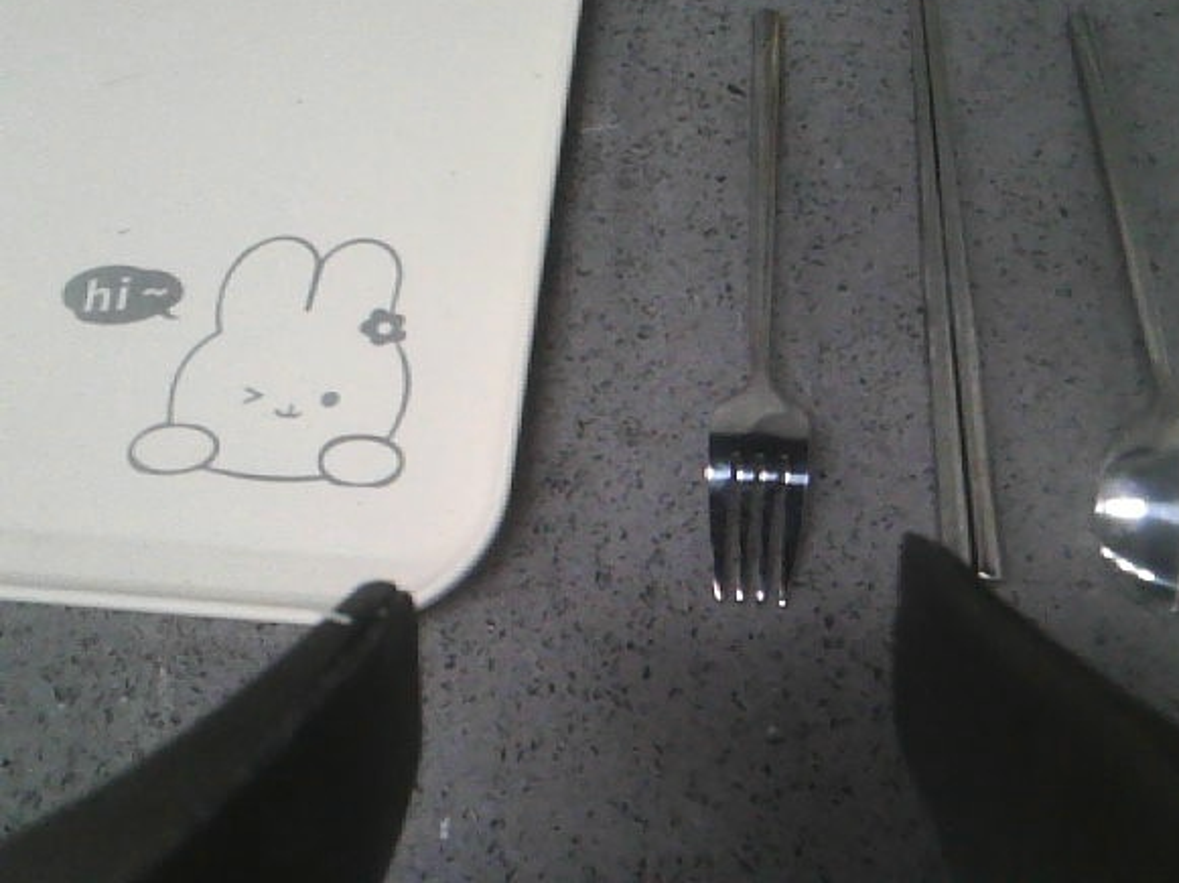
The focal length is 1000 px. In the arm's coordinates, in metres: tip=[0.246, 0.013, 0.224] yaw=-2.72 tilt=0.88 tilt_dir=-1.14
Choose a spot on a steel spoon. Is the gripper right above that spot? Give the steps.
Steel spoon: pixel (1173, 492)
Going straight down, the gripper lands at: (677, 783)
Offset right in the image ≈ 0.119 m
Offset up in the image ≈ 0.063 m
Image right, in the arm's axes = (cos(yaw), sin(yaw)) = (cos(-2.72), sin(-2.72)) = (-0.912, -0.409)
Image up, in the arm's axes = (-sin(yaw), cos(yaw)) = (0.409, -0.912)
Move = offset right * image right + offset up * image up = 0.119 * (-0.912, -0.409) + 0.063 * (0.409, -0.912) = (-0.083, -0.106) m
New position = tip + move = (0.246, 0.013) + (-0.083, -0.106) = (0.163, -0.093) m
Length of the move = sqrt((-0.083)^2 + (-0.106)^2) = 0.135 m
Lined up (within 0.02 m)? 0.135 >= 0.02, so no
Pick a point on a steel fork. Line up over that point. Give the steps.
Steel fork: pixel (755, 471)
Going straight down, the gripper lands at: (677, 783)
Offset right in the image ≈ 0.021 m
Offset up in the image ≈ 0.068 m
Image right, in the arm's axes = (cos(yaw), sin(yaw)) = (cos(-2.72), sin(-2.72)) = (-0.912, -0.409)
Image up, in the arm's axes = (-sin(yaw), cos(yaw)) = (0.409, -0.912)
Move = offset right * image right + offset up * image up = 0.021 * (-0.912, -0.409) + 0.068 * (0.409, -0.912) = (0.009, -0.071) m
New position = tip + move = (0.246, 0.013) + (0.009, -0.071) = (0.255, -0.058) m
Length of the move = sqrt(0.009^2 + (-0.071)^2) = 0.072 m
Already lined up (within 0.02 m)? 0.072 >= 0.02, so no
